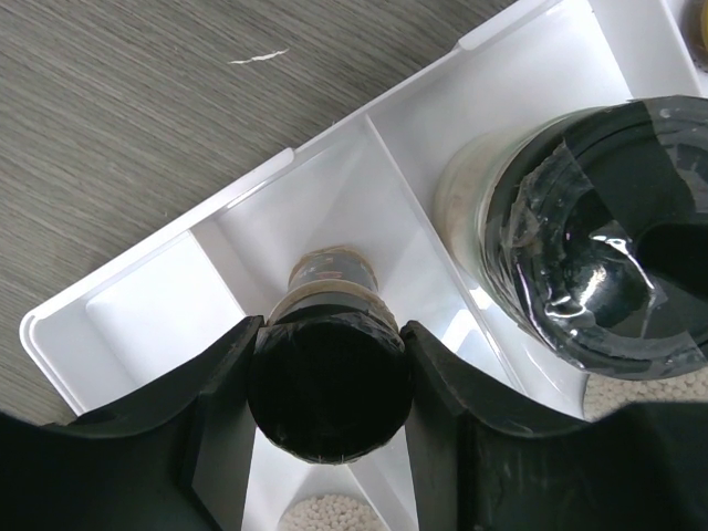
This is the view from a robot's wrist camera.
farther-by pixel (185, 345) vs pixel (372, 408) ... 11.3 centimetres
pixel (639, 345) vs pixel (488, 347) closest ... Pixel (639, 345)
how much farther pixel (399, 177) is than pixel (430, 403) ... 8.4 centimetres
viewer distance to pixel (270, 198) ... 21.1 centimetres
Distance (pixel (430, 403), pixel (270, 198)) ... 13.8 centimetres
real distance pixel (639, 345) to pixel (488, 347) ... 12.0 centimetres
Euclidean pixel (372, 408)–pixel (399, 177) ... 9.6 centimetres
